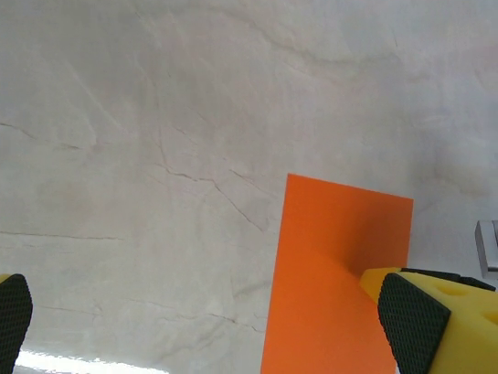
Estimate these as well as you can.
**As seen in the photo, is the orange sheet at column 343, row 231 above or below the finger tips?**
above

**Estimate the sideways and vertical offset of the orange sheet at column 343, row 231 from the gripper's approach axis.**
right: 12.7 cm / down: 12.9 cm

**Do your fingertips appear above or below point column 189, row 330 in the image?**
above

